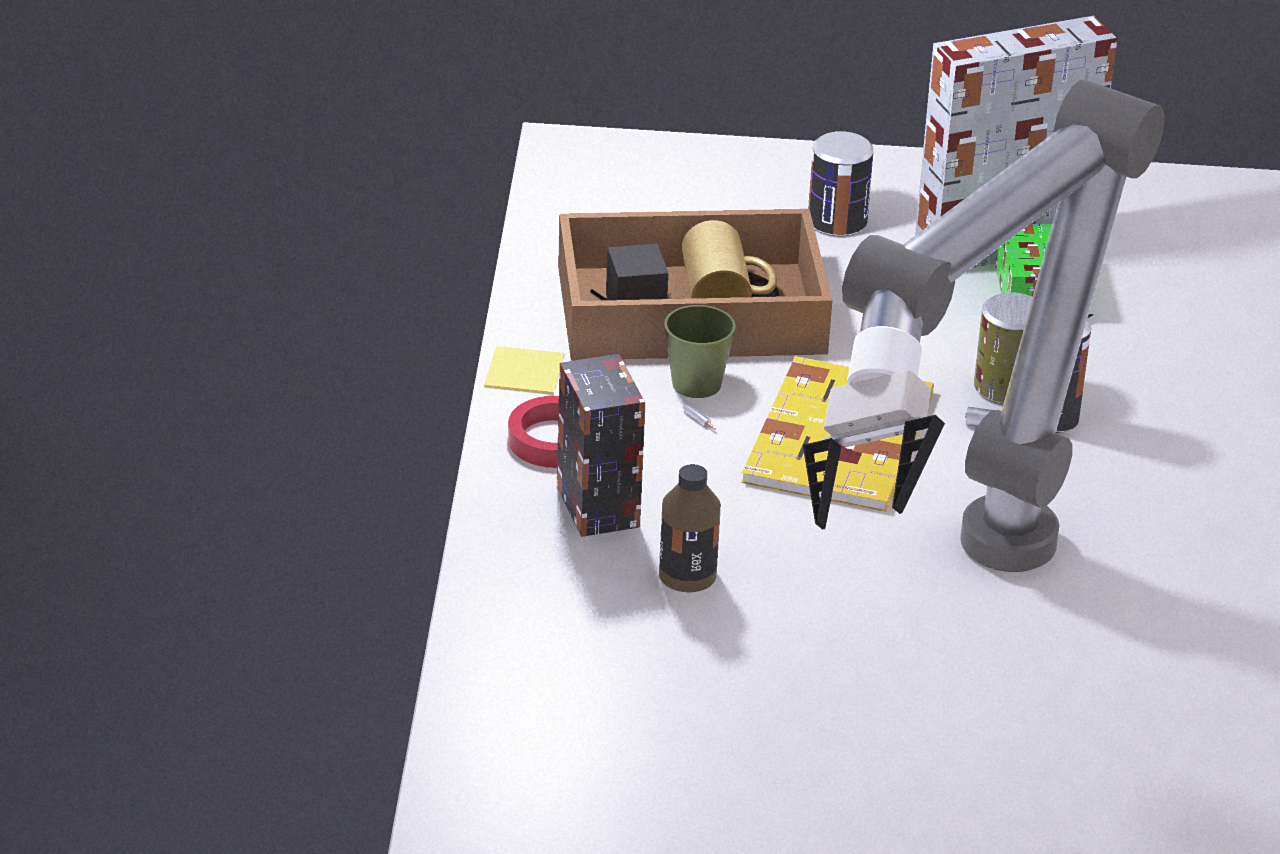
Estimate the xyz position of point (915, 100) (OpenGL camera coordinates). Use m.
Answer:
(0.487, 0.577, -6.005)

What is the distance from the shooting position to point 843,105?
5.98 metres

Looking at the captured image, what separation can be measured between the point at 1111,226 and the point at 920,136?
7.980 feet

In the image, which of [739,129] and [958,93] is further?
[739,129]

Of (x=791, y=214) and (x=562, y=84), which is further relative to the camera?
(x=562, y=84)

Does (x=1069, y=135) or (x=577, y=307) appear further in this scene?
(x=577, y=307)

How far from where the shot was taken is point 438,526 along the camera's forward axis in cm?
494.3

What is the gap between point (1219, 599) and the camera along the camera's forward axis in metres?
3.59

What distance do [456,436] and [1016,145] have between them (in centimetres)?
136.4

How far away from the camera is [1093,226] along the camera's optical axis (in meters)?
3.47

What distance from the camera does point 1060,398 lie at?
3548 millimetres

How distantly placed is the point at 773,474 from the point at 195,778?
112.9 centimetres

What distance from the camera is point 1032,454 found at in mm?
3546

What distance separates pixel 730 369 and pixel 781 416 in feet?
0.41

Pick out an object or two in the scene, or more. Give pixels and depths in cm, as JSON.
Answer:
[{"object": "mug", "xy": [720, 263], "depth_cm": 395.2}, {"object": "box", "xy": [600, 444], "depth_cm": 357.8}]

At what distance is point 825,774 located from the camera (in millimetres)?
3344

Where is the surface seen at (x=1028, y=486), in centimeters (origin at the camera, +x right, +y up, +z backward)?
(40.6, -6.2, -354.9)

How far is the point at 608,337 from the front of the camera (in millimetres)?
3902
